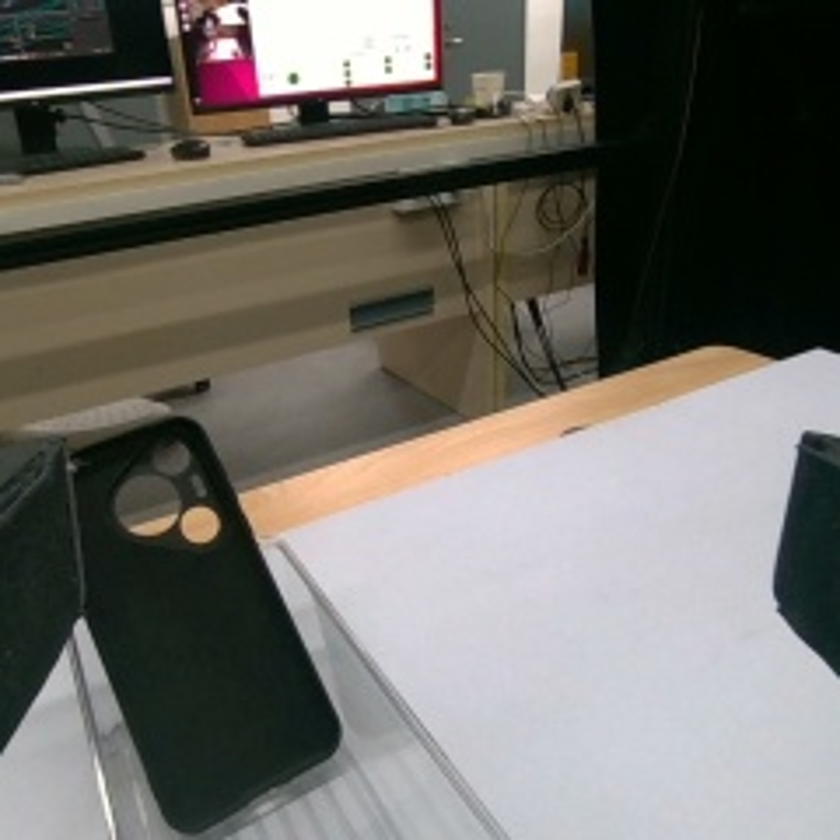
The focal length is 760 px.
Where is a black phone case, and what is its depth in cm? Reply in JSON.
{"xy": [201, 631], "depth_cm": 32.3}
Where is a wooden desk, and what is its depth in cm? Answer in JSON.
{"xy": [302, 295], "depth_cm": 156.4}
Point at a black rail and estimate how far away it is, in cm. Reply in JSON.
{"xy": [92, 246], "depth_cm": 104.0}
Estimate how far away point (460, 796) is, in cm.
22.2
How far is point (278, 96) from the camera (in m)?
1.74
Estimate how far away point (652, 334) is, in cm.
155.2
